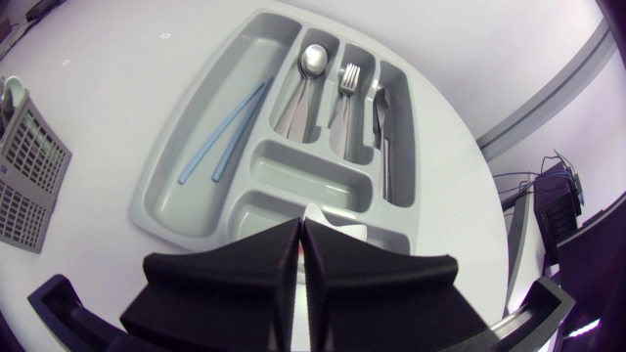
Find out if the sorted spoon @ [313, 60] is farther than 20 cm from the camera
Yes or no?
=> Yes
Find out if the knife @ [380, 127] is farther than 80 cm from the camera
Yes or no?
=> No
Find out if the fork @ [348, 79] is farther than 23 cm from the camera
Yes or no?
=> Yes
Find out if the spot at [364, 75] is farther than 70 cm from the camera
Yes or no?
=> No
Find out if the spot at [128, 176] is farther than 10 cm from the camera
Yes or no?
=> Yes
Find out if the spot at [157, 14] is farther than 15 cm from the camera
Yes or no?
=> Yes
